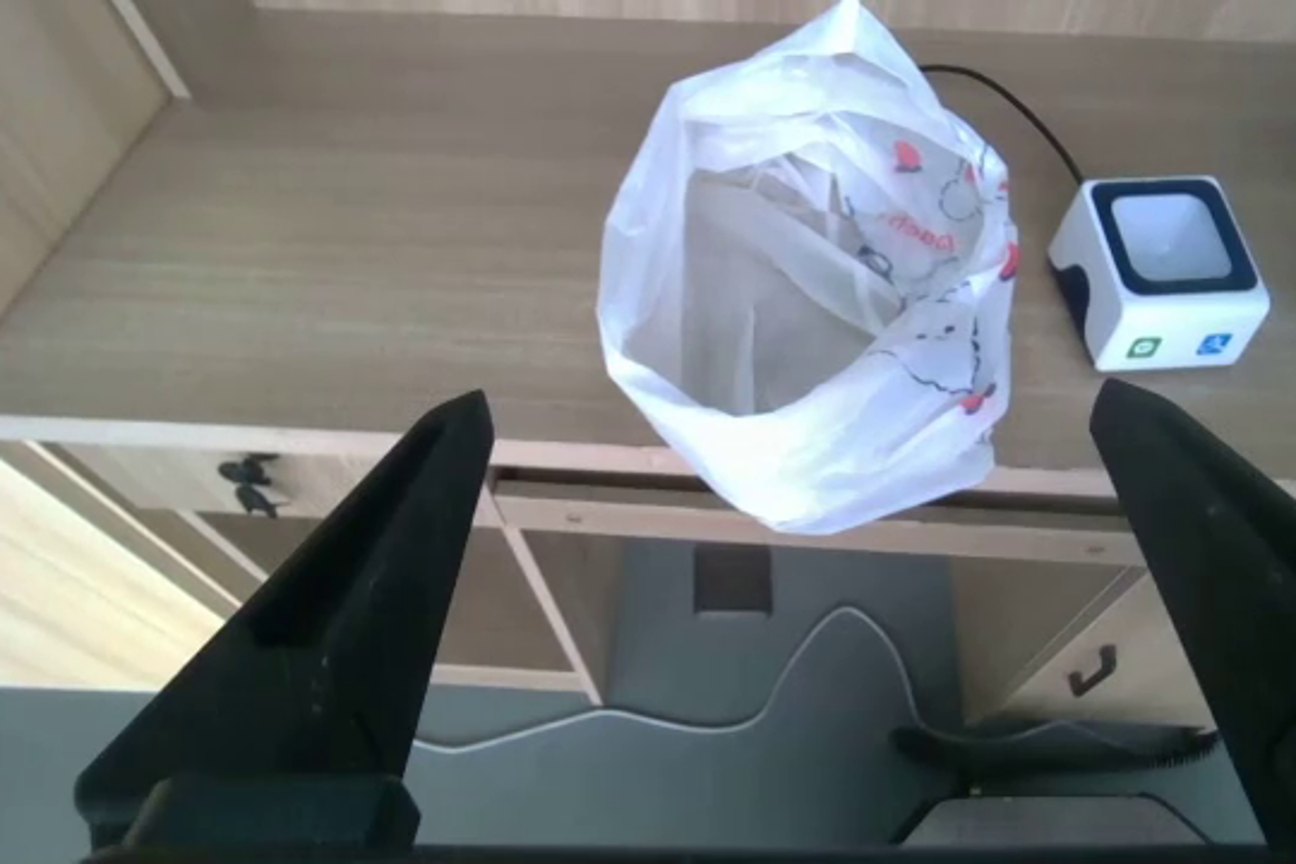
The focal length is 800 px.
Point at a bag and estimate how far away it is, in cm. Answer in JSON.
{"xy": [814, 248], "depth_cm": 54.4}
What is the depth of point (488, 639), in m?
1.01
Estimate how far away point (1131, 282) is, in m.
0.47
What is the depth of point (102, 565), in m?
0.69
